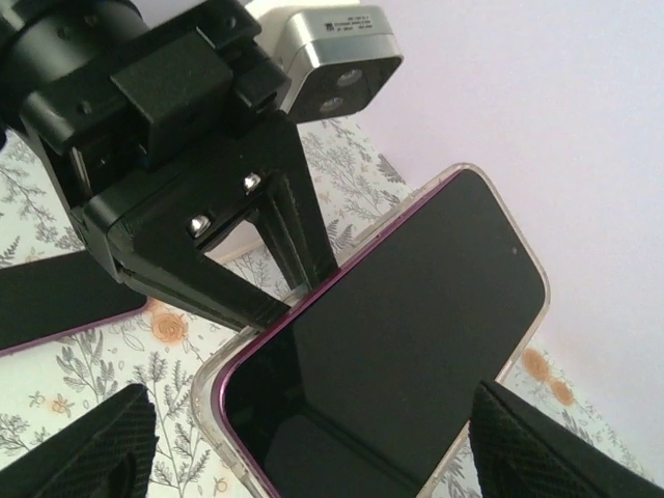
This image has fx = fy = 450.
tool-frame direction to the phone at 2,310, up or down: Down.
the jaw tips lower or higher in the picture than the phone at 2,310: Lower.
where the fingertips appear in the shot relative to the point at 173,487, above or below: Above.
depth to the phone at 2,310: 0.335 m.
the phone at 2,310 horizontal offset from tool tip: Left: 0.239 m.
